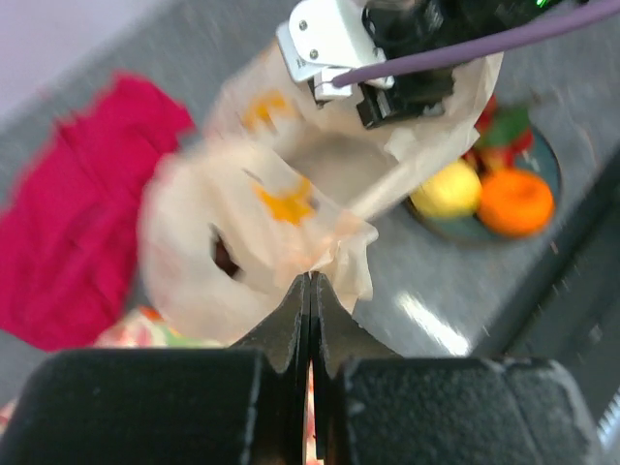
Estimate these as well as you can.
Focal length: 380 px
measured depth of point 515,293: 46.1 centimetres
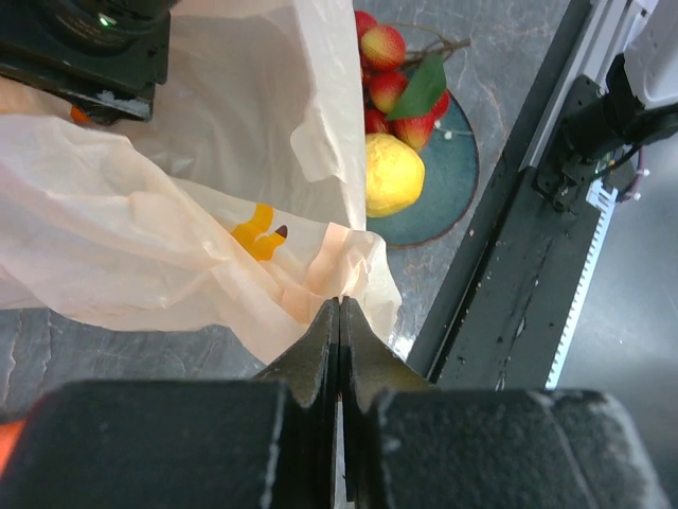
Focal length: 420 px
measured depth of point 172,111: 30.4 centimetres
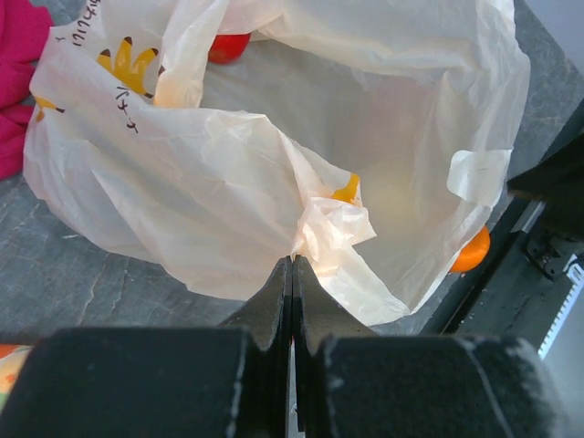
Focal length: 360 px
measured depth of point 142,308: 32.7 centimetres
